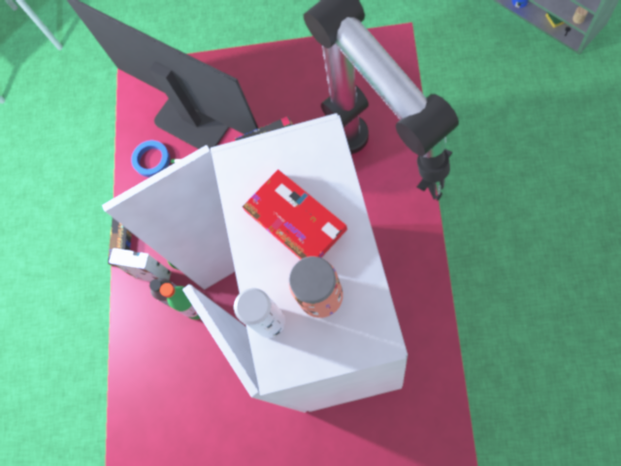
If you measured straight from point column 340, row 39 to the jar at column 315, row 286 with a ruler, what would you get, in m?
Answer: A straight line from point column 340, row 39 to the jar at column 315, row 286 would be 0.6 meters long.
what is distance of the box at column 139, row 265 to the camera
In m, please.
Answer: From the lens, the box at column 139, row 265 is about 1.6 meters away.
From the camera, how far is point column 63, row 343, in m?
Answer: The camera sees point column 63, row 343 at a depth of 2.6 meters.
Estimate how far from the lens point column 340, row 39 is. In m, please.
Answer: The camera's distance to point column 340, row 39 comes out to 1.2 meters.
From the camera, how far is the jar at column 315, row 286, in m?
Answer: In this image, the depth of the jar at column 315, row 286 is roughly 0.9 meters.
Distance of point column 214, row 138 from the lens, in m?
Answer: Along the camera's viewing axis, point column 214, row 138 is 1.8 meters out.
